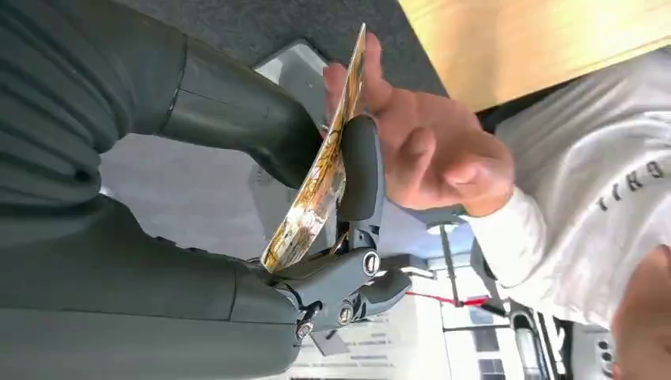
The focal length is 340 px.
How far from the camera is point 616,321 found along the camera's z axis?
1.873 feet

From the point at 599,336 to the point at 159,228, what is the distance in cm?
345.1

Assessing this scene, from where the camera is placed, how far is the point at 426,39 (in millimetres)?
382

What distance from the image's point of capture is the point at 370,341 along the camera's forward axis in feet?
14.69

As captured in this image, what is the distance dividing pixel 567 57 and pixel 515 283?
37.1 centimetres

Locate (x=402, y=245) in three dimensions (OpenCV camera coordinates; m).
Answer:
(0.839, 0.681, 4.358)

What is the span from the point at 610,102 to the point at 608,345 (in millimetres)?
1051

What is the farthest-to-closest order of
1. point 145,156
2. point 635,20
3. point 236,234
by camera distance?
point 236,234 > point 145,156 > point 635,20

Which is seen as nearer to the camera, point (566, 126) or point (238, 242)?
point (566, 126)

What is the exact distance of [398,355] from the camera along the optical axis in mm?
4270

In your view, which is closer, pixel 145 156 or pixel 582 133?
pixel 582 133

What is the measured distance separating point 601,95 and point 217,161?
6.558 feet

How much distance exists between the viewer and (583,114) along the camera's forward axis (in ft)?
2.10

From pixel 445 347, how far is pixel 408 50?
4349mm

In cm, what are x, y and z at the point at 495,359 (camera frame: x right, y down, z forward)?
(199.0, 208.3, 423.9)

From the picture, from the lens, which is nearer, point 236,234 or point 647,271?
point 647,271

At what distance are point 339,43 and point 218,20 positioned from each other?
44.7 cm

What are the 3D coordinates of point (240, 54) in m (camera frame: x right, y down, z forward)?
(-0.381, -0.551, 1.360)

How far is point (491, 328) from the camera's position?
14.436 feet

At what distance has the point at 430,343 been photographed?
14.331 ft

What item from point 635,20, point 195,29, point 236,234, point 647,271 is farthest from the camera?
point 236,234

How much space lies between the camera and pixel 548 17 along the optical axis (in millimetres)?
364

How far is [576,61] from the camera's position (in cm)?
42.3
